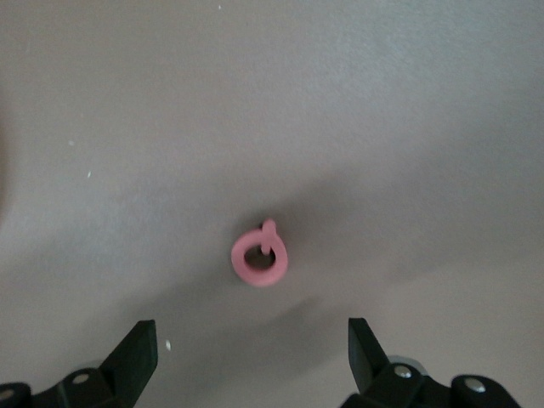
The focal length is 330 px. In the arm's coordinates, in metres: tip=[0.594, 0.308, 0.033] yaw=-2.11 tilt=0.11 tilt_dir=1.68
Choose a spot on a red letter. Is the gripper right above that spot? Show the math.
Red letter: at (258, 257)
Where the gripper would land: (261, 291)
Offset right in the picture ≈ -0.001 m
Offset up in the picture ≈ 0.023 m
Picture right, in the arm's axes = (cos(yaw), sin(yaw)) = (cos(-2.11), sin(-2.11)) = (-0.513, -0.858)
Picture up, in the arm's axes = (-sin(yaw), cos(yaw)) = (0.858, -0.513)
Move = offset right × picture right + offset up × picture up = -0.001 × (-0.513, -0.858) + 0.023 × (0.858, -0.513) = (0.020, -0.011) m
New position = tip + move = (0.594, 0.308) + (0.020, -0.011) = (0.614, 0.297) m
Length of the move = √(0.020² + (-0.011)²) = 0.023 m
Lined up (within 0.02 m)? 0.023 ≥ 0.02, so no
